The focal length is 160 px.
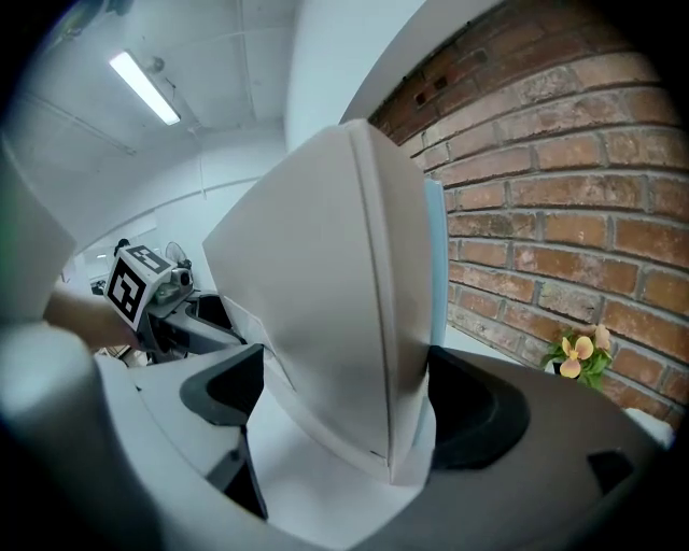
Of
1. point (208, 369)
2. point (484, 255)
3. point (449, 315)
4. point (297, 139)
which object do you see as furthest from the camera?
point (297, 139)

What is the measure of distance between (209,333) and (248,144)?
3.173 meters

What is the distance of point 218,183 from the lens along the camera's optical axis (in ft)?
6.606

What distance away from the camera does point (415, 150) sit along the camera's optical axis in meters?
0.380

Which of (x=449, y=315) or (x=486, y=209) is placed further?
(x=449, y=315)

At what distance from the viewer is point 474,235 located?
0.986 ft

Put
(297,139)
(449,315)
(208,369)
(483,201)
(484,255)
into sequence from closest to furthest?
(208,369)
(483,201)
(484,255)
(449,315)
(297,139)

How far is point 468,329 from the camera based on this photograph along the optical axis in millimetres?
350

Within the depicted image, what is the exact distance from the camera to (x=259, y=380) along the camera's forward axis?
0.085 meters

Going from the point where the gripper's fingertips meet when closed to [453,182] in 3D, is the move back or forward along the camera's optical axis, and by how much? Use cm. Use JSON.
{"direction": "forward", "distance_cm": 20.4}

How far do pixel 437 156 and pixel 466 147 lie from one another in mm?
84

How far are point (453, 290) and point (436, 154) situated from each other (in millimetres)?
353

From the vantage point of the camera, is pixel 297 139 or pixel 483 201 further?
pixel 297 139

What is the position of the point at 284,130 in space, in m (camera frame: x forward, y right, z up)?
(2.095, -0.991, 2.300)

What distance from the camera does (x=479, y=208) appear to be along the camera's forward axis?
0.891ft

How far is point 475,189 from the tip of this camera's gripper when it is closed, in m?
0.393

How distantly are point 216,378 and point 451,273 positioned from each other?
0.471 metres

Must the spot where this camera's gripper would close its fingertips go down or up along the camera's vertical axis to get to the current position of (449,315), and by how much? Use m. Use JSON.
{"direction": "down", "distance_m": 0.077}

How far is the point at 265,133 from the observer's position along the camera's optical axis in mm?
2053

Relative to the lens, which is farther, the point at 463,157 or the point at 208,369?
the point at 463,157

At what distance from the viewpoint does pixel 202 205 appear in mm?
2004

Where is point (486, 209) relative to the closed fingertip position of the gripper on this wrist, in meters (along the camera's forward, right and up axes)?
(0.152, 0.295, 0.178)

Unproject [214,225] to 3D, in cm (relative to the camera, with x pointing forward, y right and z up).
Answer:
(213.7, -207.6, 71.6)

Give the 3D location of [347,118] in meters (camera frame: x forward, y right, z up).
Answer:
(0.434, 0.007, 0.516)

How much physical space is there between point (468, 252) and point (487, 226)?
0.244ft

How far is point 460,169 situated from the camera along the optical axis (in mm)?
283

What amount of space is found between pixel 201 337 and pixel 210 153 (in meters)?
3.330
